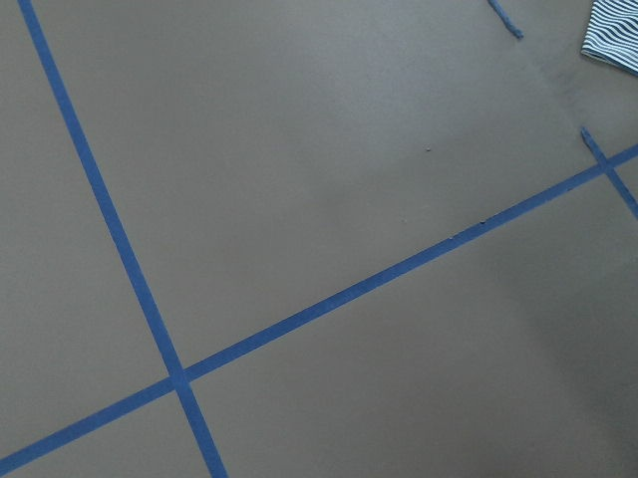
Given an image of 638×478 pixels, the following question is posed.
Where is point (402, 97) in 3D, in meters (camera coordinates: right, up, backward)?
(0.075, 0.130, -0.417)

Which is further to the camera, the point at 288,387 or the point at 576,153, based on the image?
the point at 576,153

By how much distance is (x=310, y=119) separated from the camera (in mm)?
400

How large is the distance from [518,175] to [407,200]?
0.106 m

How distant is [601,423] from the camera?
0.355m

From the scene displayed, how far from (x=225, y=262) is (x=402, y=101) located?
0.696 ft

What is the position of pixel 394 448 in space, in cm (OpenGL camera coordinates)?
(5.4, -15.0, -33.4)

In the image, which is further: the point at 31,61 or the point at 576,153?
the point at 576,153

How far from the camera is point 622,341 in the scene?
375mm

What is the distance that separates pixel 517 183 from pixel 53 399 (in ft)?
1.317

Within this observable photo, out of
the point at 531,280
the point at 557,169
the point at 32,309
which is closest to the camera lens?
the point at 32,309

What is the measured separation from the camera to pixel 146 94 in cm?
39.0

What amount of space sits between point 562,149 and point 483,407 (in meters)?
0.241

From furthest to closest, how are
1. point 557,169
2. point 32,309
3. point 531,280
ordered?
point 557,169, point 531,280, point 32,309

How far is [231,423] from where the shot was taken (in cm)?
32.7

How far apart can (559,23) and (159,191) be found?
41.9 centimetres

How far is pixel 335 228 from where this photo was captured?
1.232ft

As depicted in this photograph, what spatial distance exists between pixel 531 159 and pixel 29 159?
42.1cm

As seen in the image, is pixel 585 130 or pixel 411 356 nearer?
pixel 411 356

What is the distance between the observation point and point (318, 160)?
390 millimetres

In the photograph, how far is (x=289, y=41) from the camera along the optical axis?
42.0cm

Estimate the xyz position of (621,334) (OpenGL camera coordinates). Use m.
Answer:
(0.247, -0.076, -0.377)

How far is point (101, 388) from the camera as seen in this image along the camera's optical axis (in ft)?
1.066
